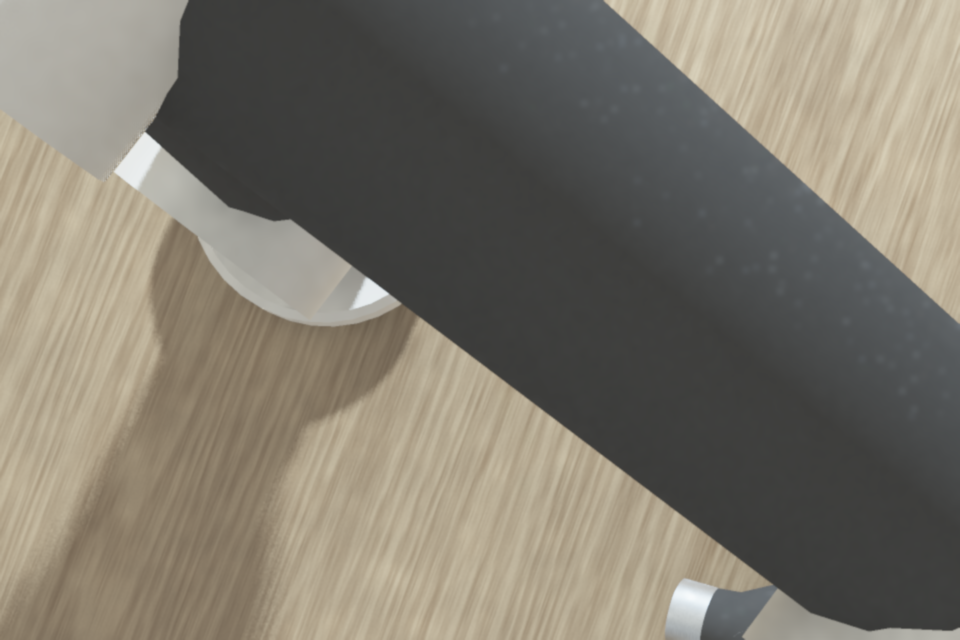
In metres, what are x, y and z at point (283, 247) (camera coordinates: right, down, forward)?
(-0.071, -0.026, 0.593)

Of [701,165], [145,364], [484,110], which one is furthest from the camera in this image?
[145,364]

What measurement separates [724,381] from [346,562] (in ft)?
1.57

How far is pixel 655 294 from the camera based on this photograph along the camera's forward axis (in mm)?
307

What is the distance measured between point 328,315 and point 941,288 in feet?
0.95

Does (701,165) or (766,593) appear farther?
(766,593)

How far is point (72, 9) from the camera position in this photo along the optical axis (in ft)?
0.84

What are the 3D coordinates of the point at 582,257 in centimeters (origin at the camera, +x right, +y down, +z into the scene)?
(1.9, -1.2, 30.2)

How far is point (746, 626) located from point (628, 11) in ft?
0.97

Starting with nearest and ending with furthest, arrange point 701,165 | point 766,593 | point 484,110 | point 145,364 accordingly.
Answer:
point 484,110, point 701,165, point 766,593, point 145,364

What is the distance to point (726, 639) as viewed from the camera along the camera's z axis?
0.70m

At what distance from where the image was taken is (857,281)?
0.33 m

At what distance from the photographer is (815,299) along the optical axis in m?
0.32

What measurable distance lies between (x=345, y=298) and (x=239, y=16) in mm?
472

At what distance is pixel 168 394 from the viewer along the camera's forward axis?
30.59 inches

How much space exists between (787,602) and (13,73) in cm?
22.3

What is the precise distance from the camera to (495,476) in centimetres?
77.4

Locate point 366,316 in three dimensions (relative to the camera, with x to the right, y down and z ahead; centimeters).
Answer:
(-5.2, -0.2, 75.6)

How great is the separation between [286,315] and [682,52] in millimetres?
228

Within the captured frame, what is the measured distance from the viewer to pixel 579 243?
0.30m

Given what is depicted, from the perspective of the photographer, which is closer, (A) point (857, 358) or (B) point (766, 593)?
(A) point (857, 358)

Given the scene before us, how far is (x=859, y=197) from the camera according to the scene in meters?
0.78
